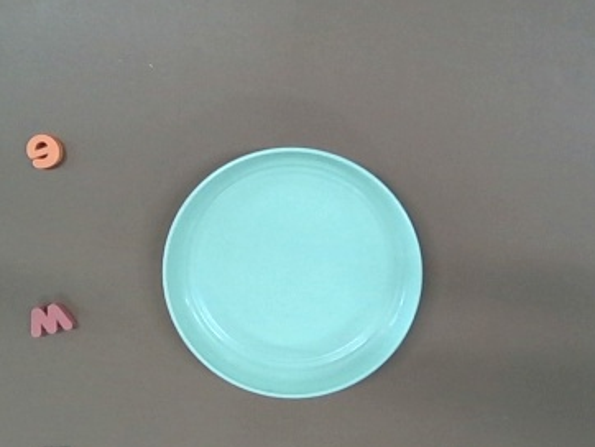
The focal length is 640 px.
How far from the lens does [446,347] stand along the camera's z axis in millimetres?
517

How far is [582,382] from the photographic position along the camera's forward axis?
0.517m

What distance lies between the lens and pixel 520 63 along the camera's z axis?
0.474 meters

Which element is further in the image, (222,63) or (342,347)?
(342,347)

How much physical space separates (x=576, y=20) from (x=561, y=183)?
12.1cm

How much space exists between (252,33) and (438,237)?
212 millimetres

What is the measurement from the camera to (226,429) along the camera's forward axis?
1.773ft

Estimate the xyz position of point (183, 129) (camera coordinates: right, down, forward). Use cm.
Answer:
(-8.8, -7.3, 49.4)

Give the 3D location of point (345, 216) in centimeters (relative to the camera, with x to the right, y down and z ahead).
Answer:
(3.8, -0.6, 49.3)

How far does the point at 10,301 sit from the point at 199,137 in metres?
0.212

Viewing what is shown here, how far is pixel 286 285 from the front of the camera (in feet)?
1.667

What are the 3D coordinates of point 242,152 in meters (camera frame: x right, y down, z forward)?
(-0.042, -0.055, 0.495)

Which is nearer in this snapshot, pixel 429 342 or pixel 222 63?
pixel 222 63

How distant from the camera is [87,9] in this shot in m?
0.481

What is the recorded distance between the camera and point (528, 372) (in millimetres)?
518

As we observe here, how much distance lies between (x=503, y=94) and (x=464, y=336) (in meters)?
0.194

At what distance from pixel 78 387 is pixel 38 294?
0.086 meters

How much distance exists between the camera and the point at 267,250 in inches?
19.78

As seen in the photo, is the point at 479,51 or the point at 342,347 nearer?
the point at 479,51

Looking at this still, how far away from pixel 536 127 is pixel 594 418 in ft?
0.817

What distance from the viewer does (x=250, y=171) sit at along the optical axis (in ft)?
1.585
